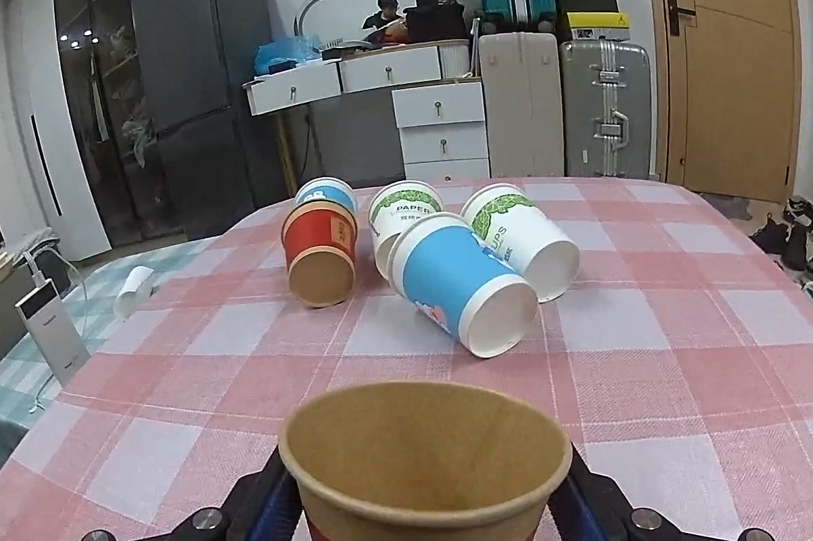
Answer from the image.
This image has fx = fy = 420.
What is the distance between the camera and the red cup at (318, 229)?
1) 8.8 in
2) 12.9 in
2)
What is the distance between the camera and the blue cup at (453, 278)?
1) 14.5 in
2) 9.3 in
2)
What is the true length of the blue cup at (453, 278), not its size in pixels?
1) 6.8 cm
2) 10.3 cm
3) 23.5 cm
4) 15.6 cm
2)
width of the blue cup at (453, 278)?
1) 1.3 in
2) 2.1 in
2)
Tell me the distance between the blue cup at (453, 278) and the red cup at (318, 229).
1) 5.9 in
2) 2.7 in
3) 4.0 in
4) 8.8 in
1)
